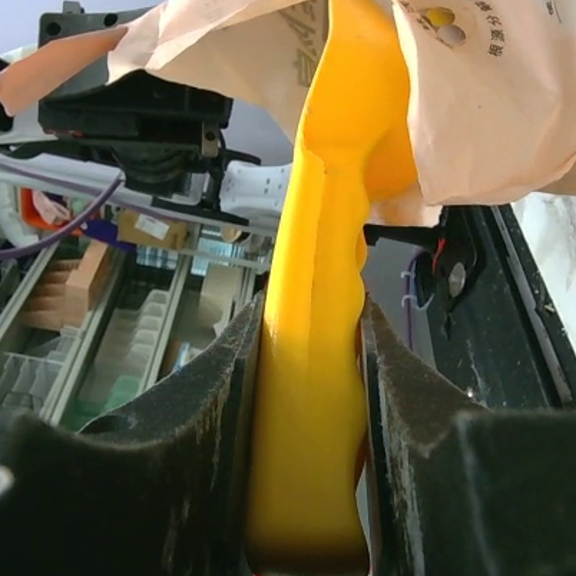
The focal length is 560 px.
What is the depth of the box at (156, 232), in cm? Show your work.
Real span ≈ 28.8 cm
Edge pixels: (119, 224), (185, 238)
Span in pixels = √((185 − 119)² + (238 − 224)²) = 67 px
Distance = focal length × real span ÷ span in pixels = 560 × 28.8 ÷ 67 = 240.7 cm
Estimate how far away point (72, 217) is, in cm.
248.8
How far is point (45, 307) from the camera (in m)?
2.435
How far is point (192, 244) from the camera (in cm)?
264.9
